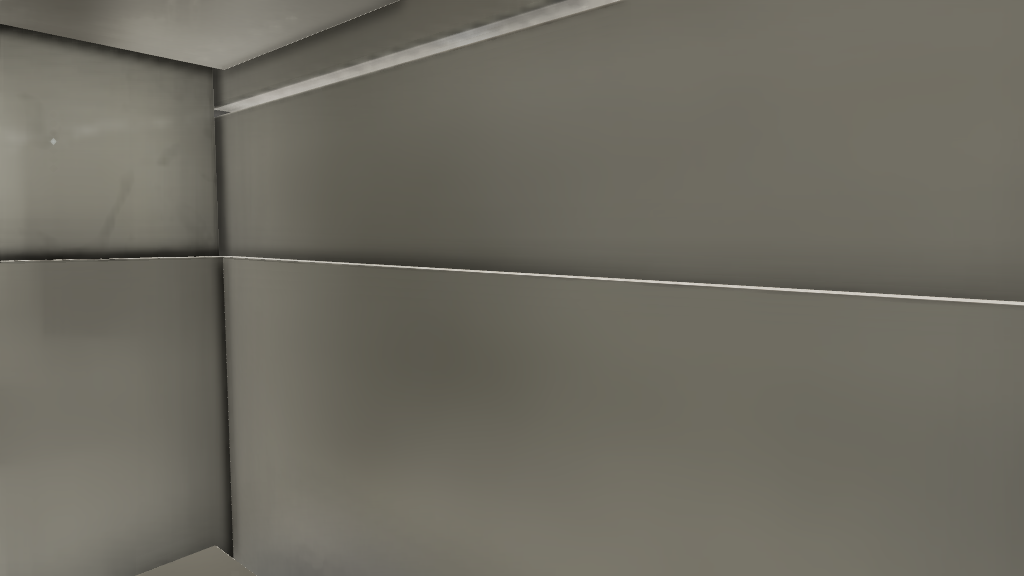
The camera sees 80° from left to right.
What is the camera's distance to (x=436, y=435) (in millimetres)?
198

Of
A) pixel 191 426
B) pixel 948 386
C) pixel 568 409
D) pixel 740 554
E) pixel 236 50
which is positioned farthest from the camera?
pixel 191 426

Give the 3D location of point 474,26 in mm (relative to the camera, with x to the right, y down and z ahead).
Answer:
(-12, -81, 189)

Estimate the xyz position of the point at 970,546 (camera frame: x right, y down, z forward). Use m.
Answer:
(0.080, 0.045, 0.106)

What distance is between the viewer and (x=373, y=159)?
22.5 cm

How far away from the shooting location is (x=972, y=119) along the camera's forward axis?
109mm

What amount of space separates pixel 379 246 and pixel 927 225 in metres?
0.17

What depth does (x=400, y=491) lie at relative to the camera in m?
0.21

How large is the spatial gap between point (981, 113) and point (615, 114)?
0.249ft

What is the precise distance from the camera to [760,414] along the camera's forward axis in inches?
5.07

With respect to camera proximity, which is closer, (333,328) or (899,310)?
(899,310)

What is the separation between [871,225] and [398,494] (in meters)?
0.17

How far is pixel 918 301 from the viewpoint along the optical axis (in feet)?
0.36

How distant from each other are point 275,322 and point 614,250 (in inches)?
6.67

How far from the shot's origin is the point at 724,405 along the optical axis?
0.439 feet

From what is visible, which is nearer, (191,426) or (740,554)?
(740,554)

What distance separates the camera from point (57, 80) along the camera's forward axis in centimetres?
25.5

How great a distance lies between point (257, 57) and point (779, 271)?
24.9 cm

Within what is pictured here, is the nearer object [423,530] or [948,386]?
[948,386]

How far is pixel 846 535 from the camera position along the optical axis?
0.391 feet

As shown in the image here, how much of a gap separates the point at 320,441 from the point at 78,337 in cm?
11.2

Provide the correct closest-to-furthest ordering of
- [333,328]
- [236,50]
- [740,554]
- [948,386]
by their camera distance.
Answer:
1. [948,386]
2. [740,554]
3. [333,328]
4. [236,50]

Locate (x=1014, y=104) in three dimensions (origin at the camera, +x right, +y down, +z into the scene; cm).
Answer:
(8.7, -3.2, 10.5)
